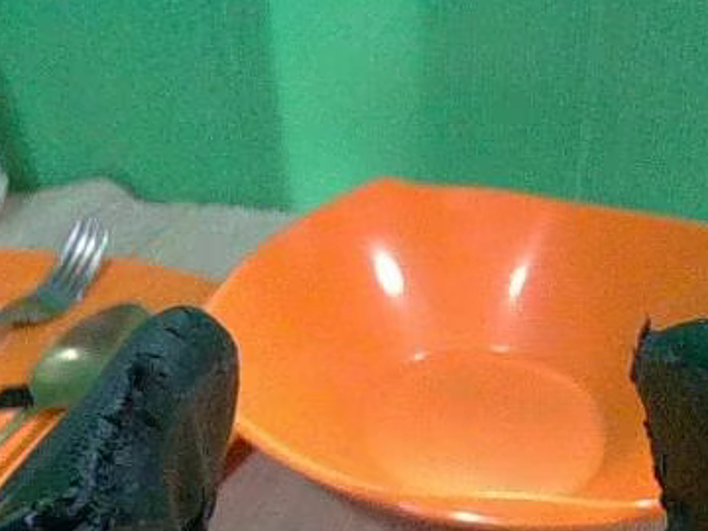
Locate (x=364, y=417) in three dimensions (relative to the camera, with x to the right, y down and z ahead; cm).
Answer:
(0.4, 5.9, 30.6)

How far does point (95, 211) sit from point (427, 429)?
29.7cm

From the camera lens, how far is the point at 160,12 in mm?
470

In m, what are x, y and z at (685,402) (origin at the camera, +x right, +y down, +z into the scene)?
(0.036, 0.015, 0.086)

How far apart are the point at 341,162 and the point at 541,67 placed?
0.423ft

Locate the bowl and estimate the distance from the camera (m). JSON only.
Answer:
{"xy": [480, 356], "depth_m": 0.340}

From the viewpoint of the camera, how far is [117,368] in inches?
3.19

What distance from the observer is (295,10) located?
44.4 cm

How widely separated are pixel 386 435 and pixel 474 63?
218mm

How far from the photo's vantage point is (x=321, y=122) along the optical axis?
469mm

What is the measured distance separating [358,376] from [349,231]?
2.48 inches

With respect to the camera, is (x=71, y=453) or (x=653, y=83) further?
(x=653, y=83)

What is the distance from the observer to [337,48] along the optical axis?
1.462 feet

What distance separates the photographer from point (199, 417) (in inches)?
3.37

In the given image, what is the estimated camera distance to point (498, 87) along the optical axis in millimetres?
427

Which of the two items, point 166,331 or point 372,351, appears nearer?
point 166,331

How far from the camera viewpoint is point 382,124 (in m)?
0.457

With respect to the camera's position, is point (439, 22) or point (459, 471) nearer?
point (459, 471)
